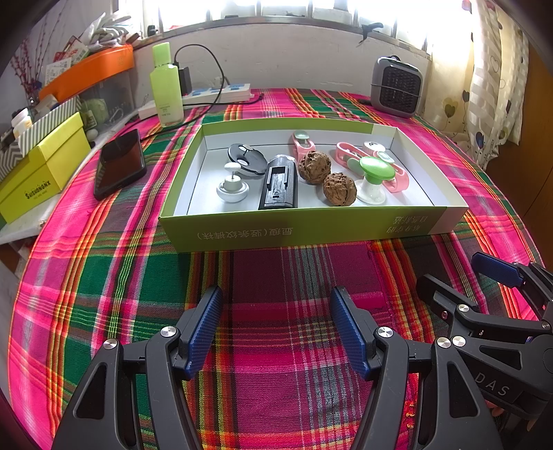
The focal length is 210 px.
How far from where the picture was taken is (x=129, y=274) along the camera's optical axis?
13.0cm

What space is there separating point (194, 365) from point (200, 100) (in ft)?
1.469

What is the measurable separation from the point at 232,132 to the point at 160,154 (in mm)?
106

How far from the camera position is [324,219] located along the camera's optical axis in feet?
0.409

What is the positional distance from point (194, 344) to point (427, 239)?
0.605ft

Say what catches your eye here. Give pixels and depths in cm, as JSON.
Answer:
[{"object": "shallow green box", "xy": [304, 232], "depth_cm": 13.4}, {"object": "small white knob", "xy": [232, 187], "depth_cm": 15.8}, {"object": "black round case", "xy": [246, 160], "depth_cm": 18.1}, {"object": "green bottle", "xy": [166, 86], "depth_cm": 24.7}, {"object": "small heater", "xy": [396, 86], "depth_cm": 31.4}, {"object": "black clip-like block", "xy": [279, 187], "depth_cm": 15.1}]

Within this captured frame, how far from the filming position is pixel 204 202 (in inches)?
6.73

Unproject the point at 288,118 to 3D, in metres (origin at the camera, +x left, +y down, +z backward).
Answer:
(-0.013, -0.128, -0.209)

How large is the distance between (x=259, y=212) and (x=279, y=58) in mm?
580

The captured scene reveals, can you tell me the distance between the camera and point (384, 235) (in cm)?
14.6

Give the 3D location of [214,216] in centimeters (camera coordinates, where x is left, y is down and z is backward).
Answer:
(3.5, -1.1, -11.7)

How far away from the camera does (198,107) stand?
1.160 feet

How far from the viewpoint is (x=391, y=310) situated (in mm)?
116

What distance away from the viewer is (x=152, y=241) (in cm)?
14.8

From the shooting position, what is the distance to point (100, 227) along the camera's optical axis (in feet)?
0.521

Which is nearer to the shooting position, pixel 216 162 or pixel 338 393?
pixel 338 393

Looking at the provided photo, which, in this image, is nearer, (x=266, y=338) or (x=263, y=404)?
(x=263, y=404)

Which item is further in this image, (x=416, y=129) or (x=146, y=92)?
(x=146, y=92)
